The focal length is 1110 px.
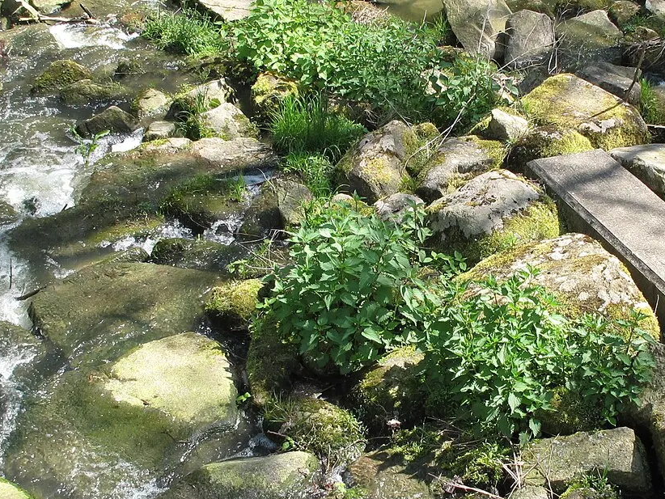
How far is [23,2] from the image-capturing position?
11.1 m

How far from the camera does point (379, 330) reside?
19.7 ft

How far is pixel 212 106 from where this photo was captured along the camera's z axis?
9252 mm

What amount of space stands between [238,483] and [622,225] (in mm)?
2714

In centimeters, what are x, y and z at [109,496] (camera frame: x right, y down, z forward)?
(-113, 126, 579)

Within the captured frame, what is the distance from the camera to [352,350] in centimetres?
605

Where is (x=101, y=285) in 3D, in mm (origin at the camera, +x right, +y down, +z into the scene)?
(-1473, 238, 7331)

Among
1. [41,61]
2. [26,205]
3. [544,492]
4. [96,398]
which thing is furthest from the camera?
[41,61]

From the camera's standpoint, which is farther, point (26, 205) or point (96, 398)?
point (26, 205)

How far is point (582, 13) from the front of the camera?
10.3 metres

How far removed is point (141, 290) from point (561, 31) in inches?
187

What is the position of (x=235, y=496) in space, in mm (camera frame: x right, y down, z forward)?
(-479, 1247, 5644)

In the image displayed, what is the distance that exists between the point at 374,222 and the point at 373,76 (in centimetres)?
284

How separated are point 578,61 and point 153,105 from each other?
3610mm

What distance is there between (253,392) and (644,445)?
2171mm

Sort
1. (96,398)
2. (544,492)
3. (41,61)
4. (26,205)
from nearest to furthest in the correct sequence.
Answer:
(544,492)
(96,398)
(26,205)
(41,61)

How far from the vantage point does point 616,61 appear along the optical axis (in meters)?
9.41

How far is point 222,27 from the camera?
10466mm

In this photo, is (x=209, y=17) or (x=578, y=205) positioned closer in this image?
(x=578, y=205)

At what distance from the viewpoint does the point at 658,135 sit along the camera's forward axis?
818 cm

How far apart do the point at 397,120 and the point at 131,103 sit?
8.33 feet

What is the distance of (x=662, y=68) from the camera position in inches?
366
